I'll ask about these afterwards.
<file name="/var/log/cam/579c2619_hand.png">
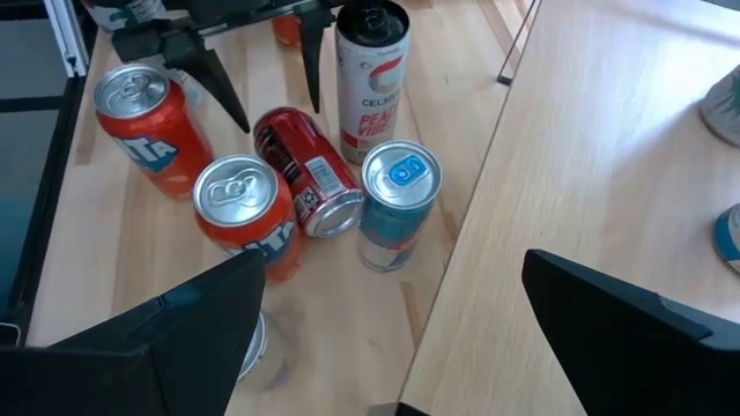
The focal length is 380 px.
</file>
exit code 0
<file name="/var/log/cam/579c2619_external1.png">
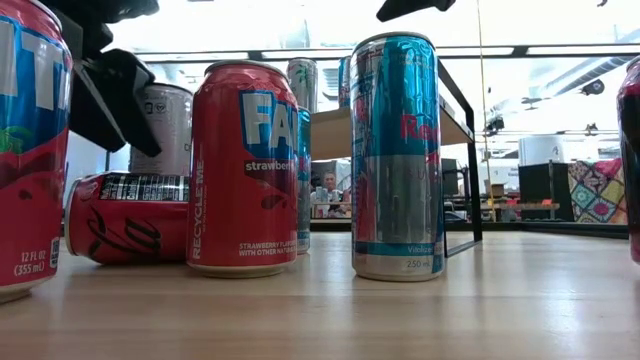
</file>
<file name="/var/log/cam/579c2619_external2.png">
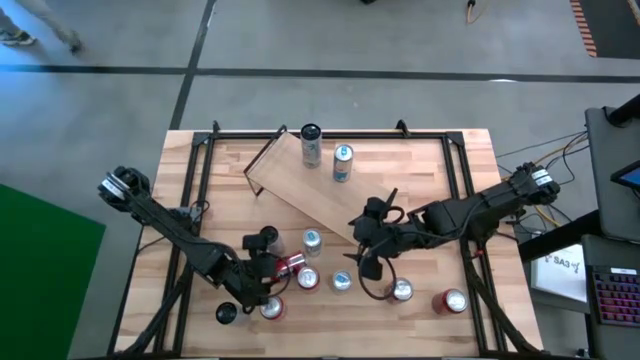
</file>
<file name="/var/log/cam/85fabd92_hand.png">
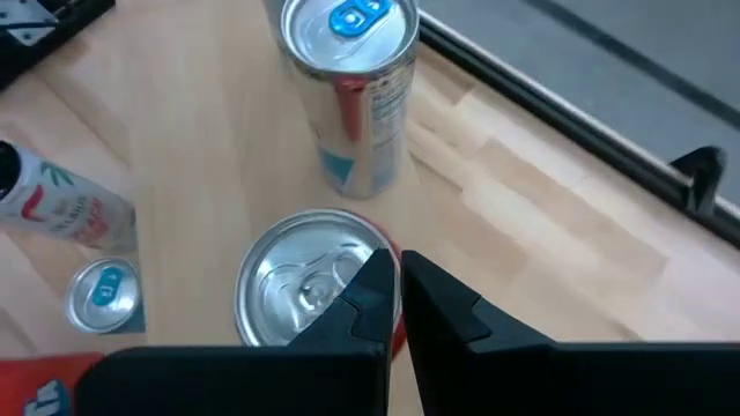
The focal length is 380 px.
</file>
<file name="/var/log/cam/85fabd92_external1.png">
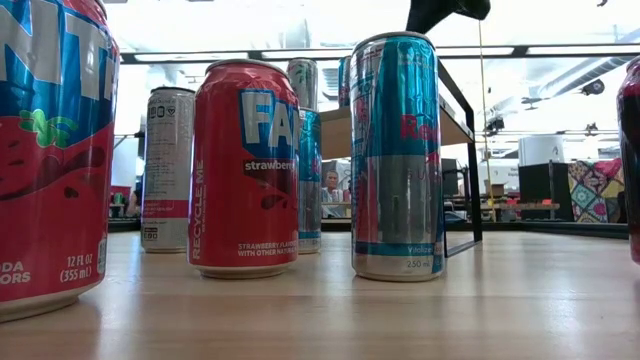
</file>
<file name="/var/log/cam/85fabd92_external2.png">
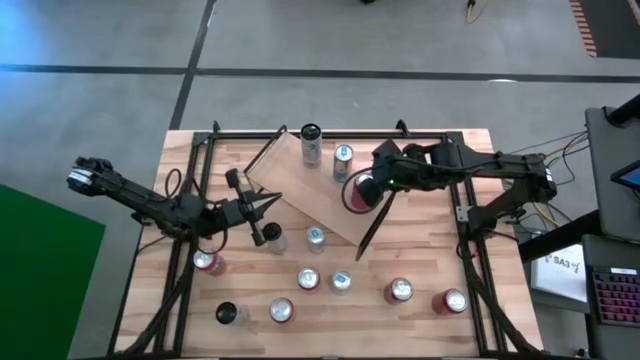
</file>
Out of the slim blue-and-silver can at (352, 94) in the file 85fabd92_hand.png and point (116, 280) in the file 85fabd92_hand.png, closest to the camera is the slim blue-and-silver can at (352, 94) in the file 85fabd92_hand.png.
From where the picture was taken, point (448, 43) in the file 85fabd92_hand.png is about 18.2 inches away.
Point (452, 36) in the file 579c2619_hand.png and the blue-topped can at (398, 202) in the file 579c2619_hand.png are 14.3 inches apart.
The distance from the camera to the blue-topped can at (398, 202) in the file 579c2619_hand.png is 9.3 inches.
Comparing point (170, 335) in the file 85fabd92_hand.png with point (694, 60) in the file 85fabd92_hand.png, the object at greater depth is point (694, 60) in the file 85fabd92_hand.png.
